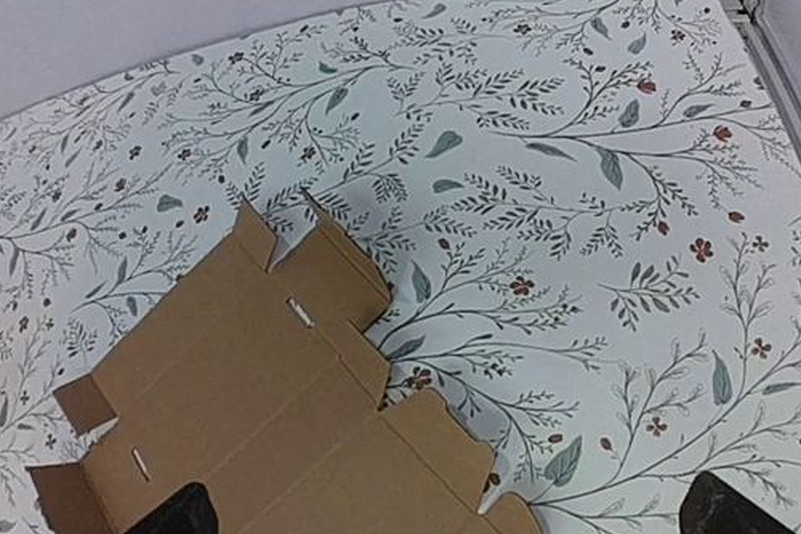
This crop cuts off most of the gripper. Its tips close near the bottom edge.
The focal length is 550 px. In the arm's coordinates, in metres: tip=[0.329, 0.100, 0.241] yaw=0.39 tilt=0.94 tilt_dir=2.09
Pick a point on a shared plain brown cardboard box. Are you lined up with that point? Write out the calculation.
Shared plain brown cardboard box: pixel (244, 387)
Where the gripper would land if lowered vertically: (519, 509)
Error right in the picture ~ -0.189 m
Error up in the picture ~ 0.083 m
Picture right, in the arm's axes = (cos(yaw), sin(yaw)) = (cos(0.39), sin(0.39)) = (0.925, 0.380)
Picture up, in the arm's axes = (-sin(yaw), cos(yaw)) = (-0.380, 0.925)
Move = error right * picture right + error up * picture up = -0.189 * (0.925, 0.380) + 0.083 * (-0.380, 0.925) = (-0.206, 0.005) m
Target = tip + move = (0.329, 0.100) + (-0.206, 0.005) = (0.123, 0.105) m
Distance to move = sqrt((-0.206)**2 + 0.005**2) = 0.206 m
Lined up (within 0.02 m)? 0.206 >= 0.02, so no
